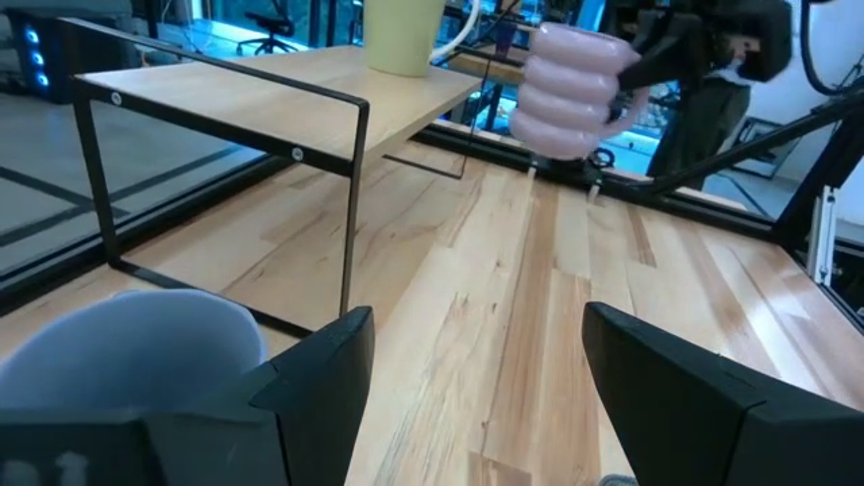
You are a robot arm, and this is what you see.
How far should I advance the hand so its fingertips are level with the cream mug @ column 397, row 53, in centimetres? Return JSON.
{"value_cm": 43.2}
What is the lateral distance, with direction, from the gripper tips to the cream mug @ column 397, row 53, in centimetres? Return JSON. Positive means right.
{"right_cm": -5.5}
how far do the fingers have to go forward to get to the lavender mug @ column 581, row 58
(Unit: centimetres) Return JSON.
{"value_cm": 29.4}
